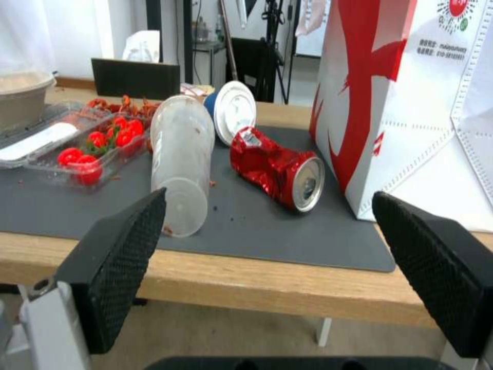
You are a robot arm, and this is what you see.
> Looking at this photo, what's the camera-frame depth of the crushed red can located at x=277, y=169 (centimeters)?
I'd say 31.8 centimeters.
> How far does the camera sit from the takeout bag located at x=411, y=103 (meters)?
The takeout bag located at x=411, y=103 sits about 0.269 meters away.
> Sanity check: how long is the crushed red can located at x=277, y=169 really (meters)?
That's around 0.141 meters.
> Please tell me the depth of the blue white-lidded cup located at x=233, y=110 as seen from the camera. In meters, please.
Close to 0.475 meters.
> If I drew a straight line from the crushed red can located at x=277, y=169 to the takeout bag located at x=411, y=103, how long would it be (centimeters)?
Roughly 15.7 centimeters.
